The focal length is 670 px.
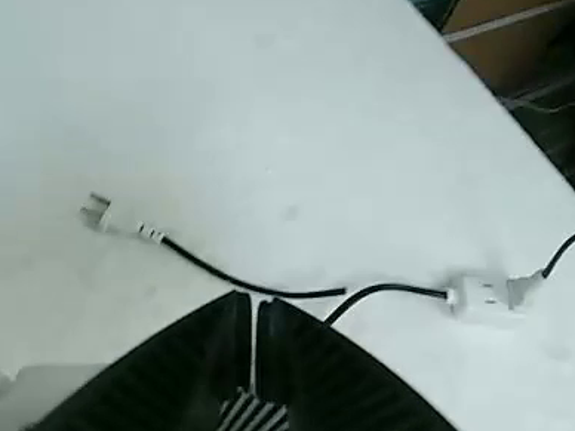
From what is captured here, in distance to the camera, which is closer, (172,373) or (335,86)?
(172,373)

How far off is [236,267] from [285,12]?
0.262m

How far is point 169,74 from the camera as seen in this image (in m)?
0.522

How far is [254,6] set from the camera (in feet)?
1.933

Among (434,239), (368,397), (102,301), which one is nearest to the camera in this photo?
(368,397)

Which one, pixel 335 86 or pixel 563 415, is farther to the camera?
pixel 335 86

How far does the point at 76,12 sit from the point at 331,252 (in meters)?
0.279

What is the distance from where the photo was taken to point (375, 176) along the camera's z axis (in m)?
0.521

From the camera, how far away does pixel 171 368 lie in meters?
0.108

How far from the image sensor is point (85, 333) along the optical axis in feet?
1.310

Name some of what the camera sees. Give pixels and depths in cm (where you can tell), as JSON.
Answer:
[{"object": "small white fitting", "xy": [482, 295], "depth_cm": 42.8}, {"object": "black cable", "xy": [234, 282]}]

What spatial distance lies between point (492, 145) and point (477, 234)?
0.319 ft

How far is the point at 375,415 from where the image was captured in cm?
9.6

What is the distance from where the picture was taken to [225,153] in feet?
1.633

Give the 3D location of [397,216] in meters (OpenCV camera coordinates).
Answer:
(0.083, 0.001, 0.506)

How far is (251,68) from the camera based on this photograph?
54.9 centimetres

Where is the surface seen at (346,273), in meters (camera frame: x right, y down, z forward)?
(0.041, 0.040, 0.468)

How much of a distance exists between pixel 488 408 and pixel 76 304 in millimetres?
269
